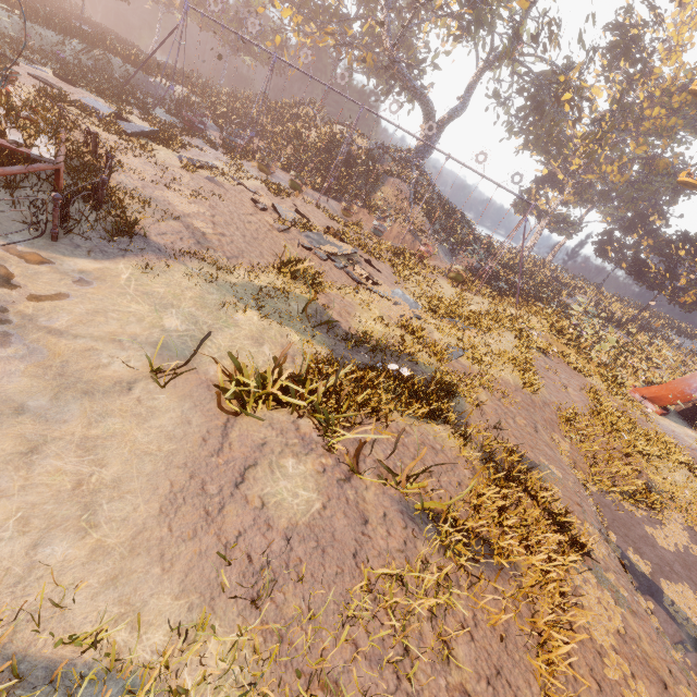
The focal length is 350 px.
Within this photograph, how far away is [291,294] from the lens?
31.8 ft

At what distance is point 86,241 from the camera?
742cm

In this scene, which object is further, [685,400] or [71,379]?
[685,400]

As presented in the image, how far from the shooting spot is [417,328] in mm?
11500

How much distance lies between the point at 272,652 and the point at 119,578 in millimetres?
1609

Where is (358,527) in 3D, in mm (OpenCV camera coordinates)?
(143, 2470, 4805)

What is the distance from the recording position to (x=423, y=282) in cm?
1891

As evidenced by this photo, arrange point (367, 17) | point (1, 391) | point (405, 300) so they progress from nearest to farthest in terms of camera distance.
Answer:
point (1, 391)
point (405, 300)
point (367, 17)

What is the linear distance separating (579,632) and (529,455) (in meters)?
3.96

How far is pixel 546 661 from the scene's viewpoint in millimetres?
4496

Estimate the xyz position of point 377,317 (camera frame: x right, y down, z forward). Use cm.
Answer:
(93, -100, 1121)

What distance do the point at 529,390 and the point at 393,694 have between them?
33.7 feet

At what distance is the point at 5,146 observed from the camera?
290 inches

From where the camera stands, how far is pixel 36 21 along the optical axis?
71.3 ft

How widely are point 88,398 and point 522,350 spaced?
14192 mm

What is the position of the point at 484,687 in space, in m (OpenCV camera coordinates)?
(1.52, 3.81, 3.91)

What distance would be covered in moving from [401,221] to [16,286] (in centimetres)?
2586

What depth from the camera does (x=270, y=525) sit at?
4.27m

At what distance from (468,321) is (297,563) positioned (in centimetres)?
1290

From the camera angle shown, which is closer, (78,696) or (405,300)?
(78,696)

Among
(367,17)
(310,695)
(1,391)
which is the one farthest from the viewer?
(367,17)

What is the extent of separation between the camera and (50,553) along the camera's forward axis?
3221 millimetres

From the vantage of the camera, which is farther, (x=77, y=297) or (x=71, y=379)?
(x=77, y=297)
